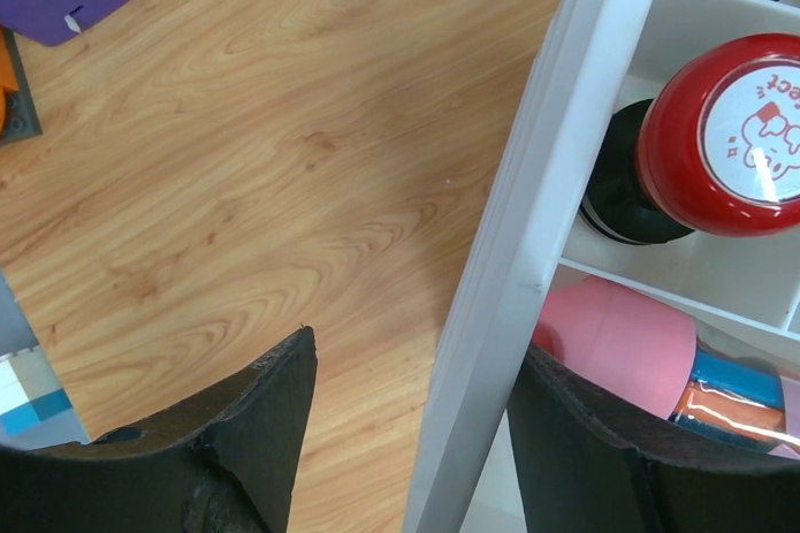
Prompt: Which direction would be a mistaken instruction for sliding from the pink cap near (618, 336) over to the purple stapler near (50, 28) in this image, left or right?
Response: right

Prompt: Where should a robot be, left or right of the pink cap near (618, 336), to pull it away from the side edge of the picture it's nearest?
Response: left

Prompt: If depth is the z coordinate along the optical axis, pointing away from the lens, is the depth of the purple stapler near (50, 28) lower than that of the pink cap near (618, 336)?
Response: no

Prompt: With one ping from a sonar on the camera, would it pick up the echo off the purple stapler near (50, 28) before the one off the pink cap near (618, 336)?
Response: no

Prompt: In a coordinate system for this image where y increases upward, would the purple stapler near (50, 28) get a higher y value than the pink cap near (618, 336)?
Response: yes

